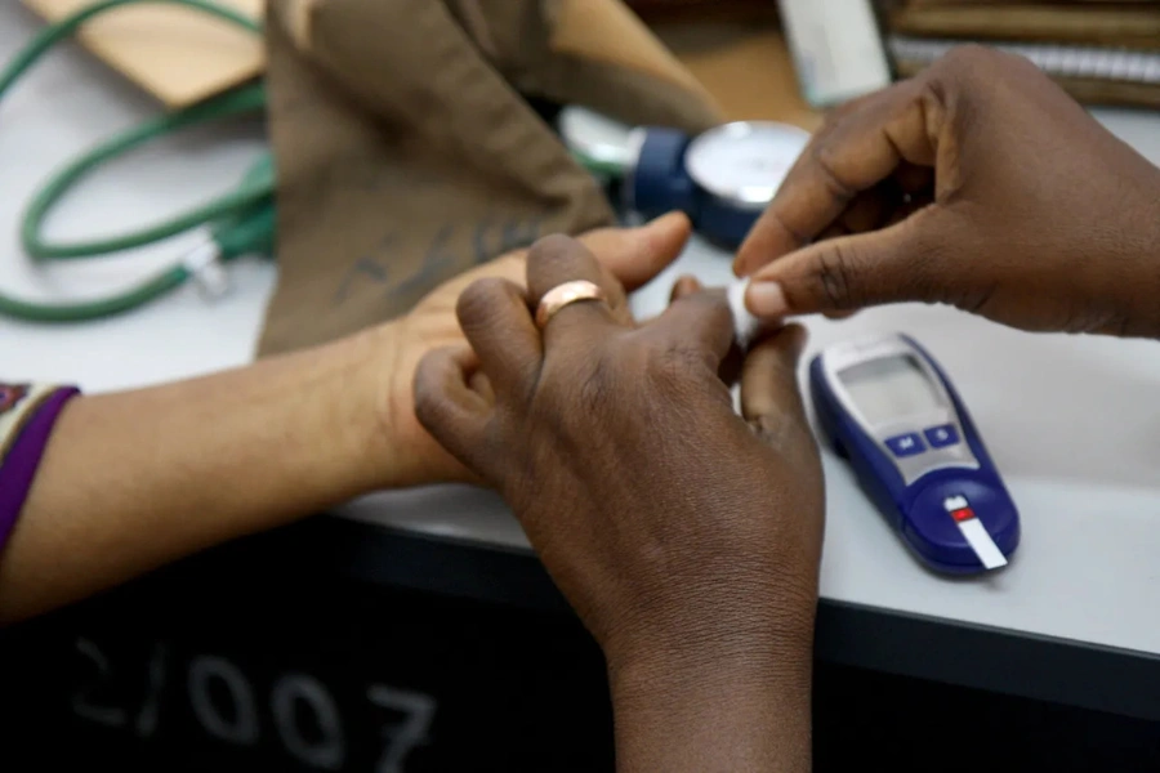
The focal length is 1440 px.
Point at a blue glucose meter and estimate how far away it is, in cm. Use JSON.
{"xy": [915, 451], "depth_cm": 43.7}
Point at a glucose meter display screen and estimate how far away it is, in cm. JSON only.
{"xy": [889, 389], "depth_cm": 46.1}
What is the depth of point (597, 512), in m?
0.41
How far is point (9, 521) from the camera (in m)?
0.46
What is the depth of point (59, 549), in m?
0.47
